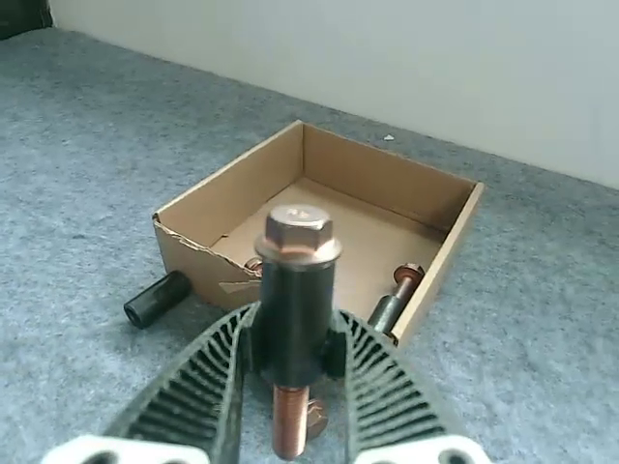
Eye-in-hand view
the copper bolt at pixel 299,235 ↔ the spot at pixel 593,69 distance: 372 millimeters.
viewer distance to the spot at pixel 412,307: 207 millimeters.
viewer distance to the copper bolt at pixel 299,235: 101 millimeters.
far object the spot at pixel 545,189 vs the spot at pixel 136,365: The spot at pixel 545,189.
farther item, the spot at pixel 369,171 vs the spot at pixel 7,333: The spot at pixel 369,171.
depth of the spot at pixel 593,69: 360 millimeters.
